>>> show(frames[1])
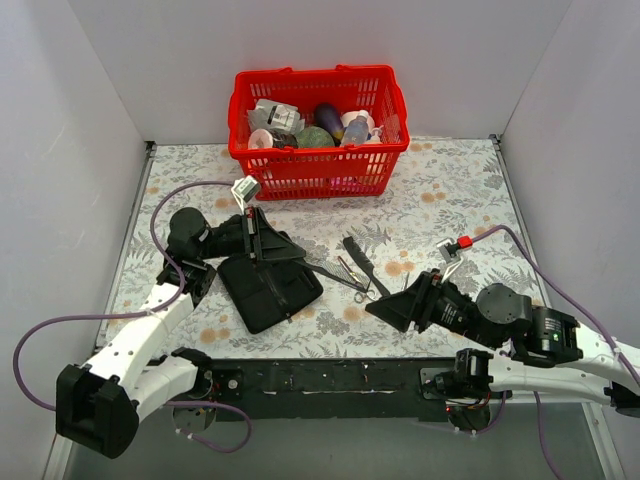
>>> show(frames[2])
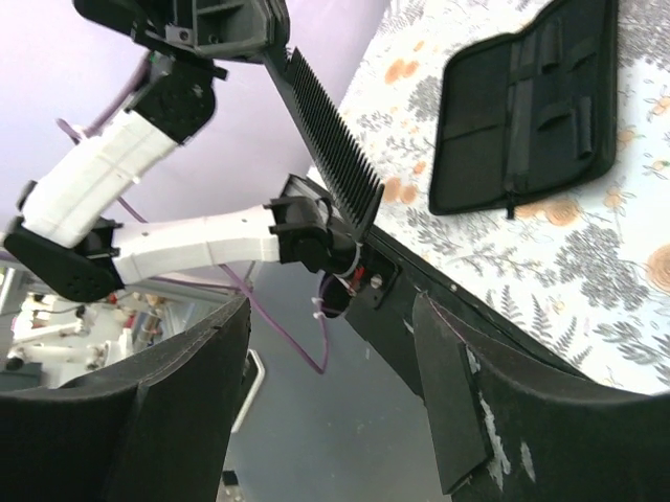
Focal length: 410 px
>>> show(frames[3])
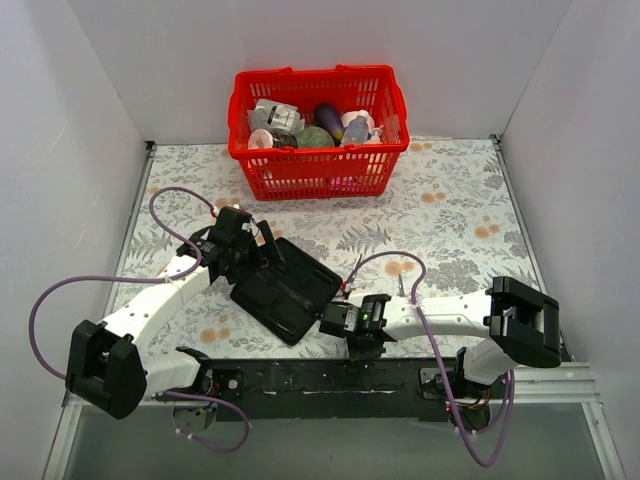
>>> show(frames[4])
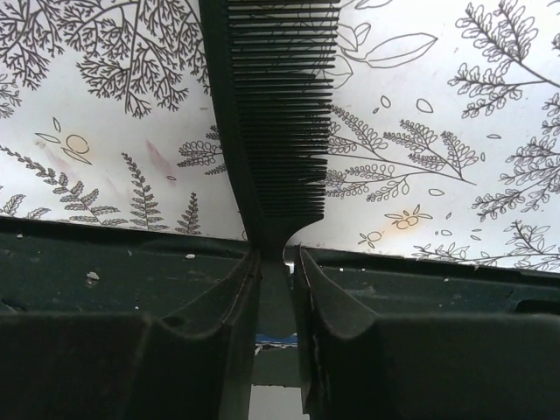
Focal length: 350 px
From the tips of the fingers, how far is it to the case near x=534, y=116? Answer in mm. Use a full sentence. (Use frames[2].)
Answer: From the fingertips, the distance to the case near x=534, y=116 comes to 386 millimeters.
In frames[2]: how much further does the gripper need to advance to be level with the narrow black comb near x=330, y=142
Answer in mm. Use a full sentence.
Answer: The approach-axis offset between the TCP and the narrow black comb near x=330, y=142 is 65 millimeters.
